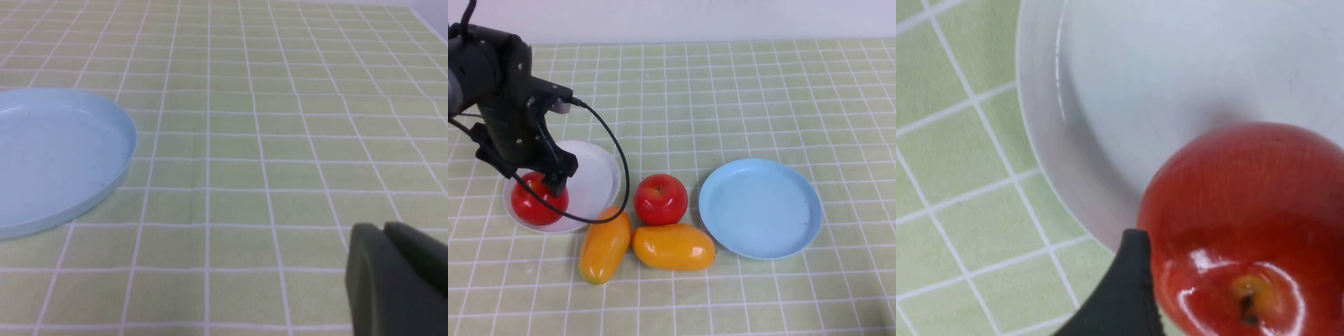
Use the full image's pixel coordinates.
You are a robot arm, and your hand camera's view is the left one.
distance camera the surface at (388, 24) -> 690 millimeters.
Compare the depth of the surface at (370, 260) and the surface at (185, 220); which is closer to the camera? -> Closer: the surface at (370, 260)
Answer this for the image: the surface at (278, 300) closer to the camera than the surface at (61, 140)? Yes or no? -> yes
